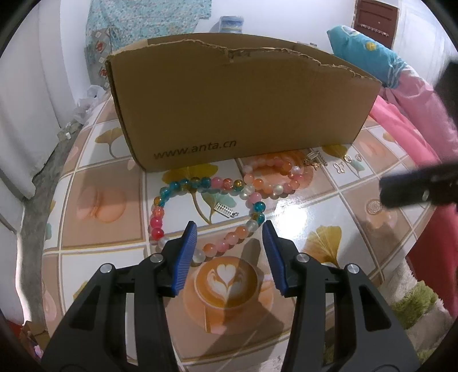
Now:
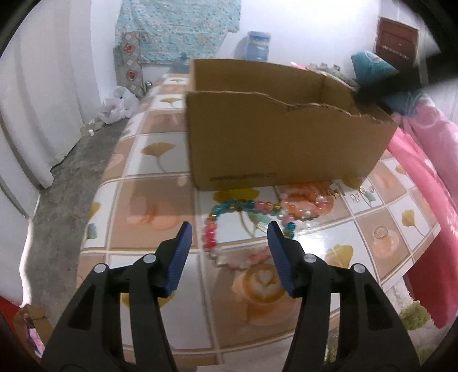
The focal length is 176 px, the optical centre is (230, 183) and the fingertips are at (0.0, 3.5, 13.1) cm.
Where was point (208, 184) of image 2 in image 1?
[153, 162]
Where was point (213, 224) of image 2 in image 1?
[160, 210]
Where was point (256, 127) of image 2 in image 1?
[198, 84]
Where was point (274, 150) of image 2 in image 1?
[228, 112]
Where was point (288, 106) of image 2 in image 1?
[230, 50]
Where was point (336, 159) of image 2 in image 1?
[311, 122]
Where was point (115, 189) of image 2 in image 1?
[68, 183]
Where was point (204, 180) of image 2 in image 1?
[149, 159]
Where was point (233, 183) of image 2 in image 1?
[184, 159]
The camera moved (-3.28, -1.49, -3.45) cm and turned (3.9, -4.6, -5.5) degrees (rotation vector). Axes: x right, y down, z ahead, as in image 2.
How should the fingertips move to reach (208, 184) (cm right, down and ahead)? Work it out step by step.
In image 1: (153, 162)
Lens distortion: too large to triangulate
Estimated depth: about 19.9 cm
Right of the camera = (x - centre x) * depth / focal length = (208 - 230) * 19.9 / 176 = -2.5 cm
Down from the camera = (y - centre y) * depth / focal length = (184 - 183) * 19.9 / 176 = 0.1 cm
From the fingertips = (right, down, depth) - fingertips = (-2.5, 0.1, 19.9) - (0.0, 3.5, 13.1) = (-2.5, -3.4, 6.8) cm
Would the fingertips close on that exact spot? no
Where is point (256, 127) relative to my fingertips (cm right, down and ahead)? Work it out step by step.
In image 1: (198, 84)
Lens distortion: too large to triangulate
Estimated depth: about 15.7 cm
Right of the camera = (x - centre x) * depth / focal length = (256 - 230) * 15.7 / 176 = 2.3 cm
Down from the camera = (y - centre y) * depth / focal length = (127 - 183) * 15.7 / 176 = -5.0 cm
From the fingertips = (right, down, depth) - fingertips = (2.3, -5.0, 15.7) - (0.0, 3.5, 13.1) = (2.3, -8.5, 2.6) cm
Would the fingertips close on that exact spot? no
